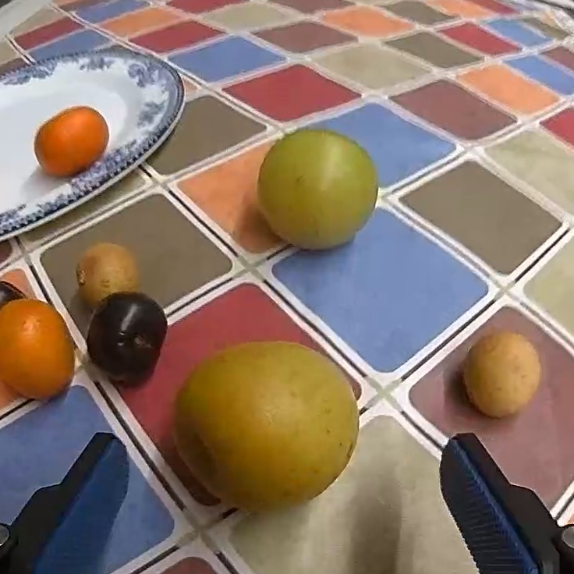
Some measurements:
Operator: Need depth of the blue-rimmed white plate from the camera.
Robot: The photo places the blue-rimmed white plate at a depth of 28.2 centimetres.
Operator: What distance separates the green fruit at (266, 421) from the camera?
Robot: The green fruit at (266, 421) sits 11.1 centimetres from the camera.
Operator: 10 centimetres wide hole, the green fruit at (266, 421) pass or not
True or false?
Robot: True
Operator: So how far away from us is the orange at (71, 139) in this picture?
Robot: In camera coordinates, the orange at (71, 139) has a depth of 21.2 centimetres.
